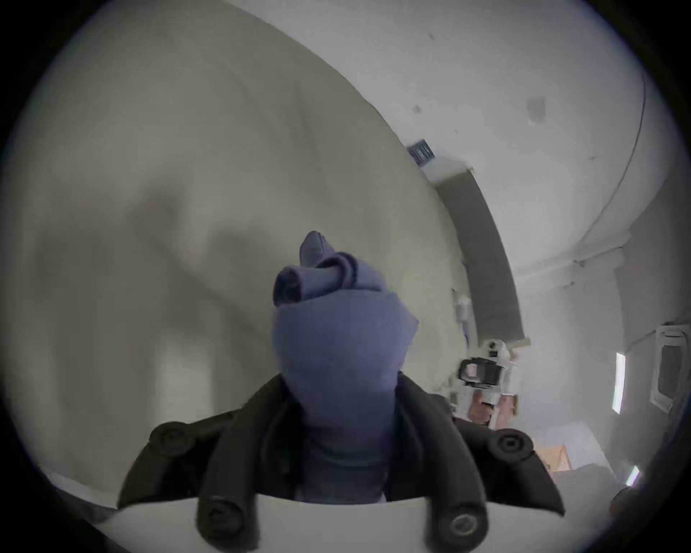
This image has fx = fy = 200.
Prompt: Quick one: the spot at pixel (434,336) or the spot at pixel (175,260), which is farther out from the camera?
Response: the spot at pixel (434,336)

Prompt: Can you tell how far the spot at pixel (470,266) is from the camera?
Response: approximately 103.6 centimeters

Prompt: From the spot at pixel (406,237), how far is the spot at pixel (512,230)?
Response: approximately 264.2 centimeters

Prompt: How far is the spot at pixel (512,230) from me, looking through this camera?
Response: approximately 205.1 centimeters

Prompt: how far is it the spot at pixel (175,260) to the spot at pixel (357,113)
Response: approximately 64.0 centimeters

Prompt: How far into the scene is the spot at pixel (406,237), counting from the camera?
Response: approximately 46.0 centimeters

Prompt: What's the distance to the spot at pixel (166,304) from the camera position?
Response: approximately 9.7 centimeters

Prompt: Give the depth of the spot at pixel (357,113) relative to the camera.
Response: approximately 49.1 centimeters

